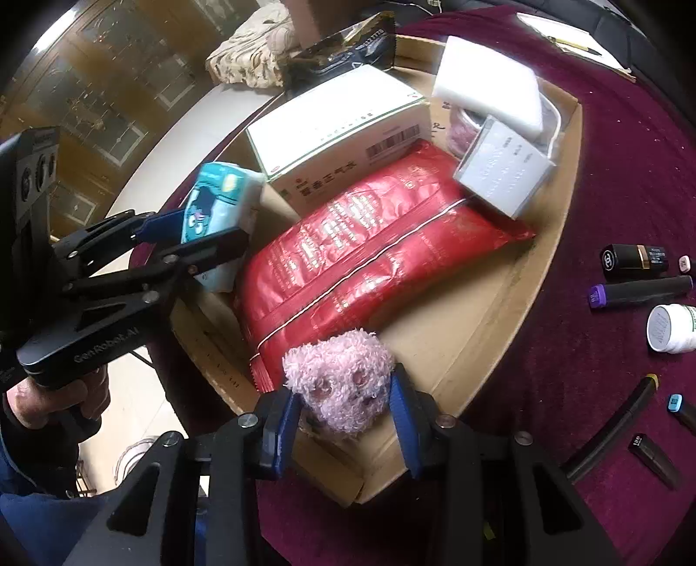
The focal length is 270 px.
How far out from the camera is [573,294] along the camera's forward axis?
112 millimetres

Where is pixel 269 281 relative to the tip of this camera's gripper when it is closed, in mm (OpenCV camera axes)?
(-39, -46, 2)

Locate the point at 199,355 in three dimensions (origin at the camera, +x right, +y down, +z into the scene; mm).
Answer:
(-82, 31, 133)

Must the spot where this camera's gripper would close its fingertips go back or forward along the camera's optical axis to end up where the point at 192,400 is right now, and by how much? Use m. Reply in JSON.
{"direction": "forward", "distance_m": 0.024}

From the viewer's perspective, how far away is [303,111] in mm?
130

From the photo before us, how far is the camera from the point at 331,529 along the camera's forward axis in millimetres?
115

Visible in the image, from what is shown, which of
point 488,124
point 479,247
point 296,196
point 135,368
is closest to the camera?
point 488,124

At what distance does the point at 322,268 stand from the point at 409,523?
14.7cm

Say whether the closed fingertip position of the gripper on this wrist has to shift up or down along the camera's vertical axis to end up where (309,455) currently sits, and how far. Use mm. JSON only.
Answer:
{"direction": "down", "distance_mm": 37}

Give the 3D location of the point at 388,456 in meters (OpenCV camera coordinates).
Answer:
(0.021, 0.077, 0.115)

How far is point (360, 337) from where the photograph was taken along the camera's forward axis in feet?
0.360

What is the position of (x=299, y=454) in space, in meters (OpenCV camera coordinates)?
(-0.021, 0.071, 0.108)

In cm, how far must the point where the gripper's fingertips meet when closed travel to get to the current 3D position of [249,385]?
5.6

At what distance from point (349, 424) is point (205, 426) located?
0.109 m

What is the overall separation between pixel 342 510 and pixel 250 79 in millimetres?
2163

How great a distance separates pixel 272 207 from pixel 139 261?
14.0cm

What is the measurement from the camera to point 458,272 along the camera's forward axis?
13.2 cm

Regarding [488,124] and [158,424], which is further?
[158,424]

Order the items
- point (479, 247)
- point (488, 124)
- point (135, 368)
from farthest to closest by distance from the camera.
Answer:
point (135, 368) → point (479, 247) → point (488, 124)

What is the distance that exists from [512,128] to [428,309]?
11.3cm

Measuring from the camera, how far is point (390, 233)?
4.56 inches

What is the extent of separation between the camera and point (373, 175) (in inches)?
5.14

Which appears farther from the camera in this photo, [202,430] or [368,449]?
[202,430]

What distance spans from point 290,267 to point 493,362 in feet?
0.329

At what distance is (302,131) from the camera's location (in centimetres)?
12.4

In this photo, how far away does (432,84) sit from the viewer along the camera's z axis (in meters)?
0.167

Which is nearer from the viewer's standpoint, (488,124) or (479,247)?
(488,124)
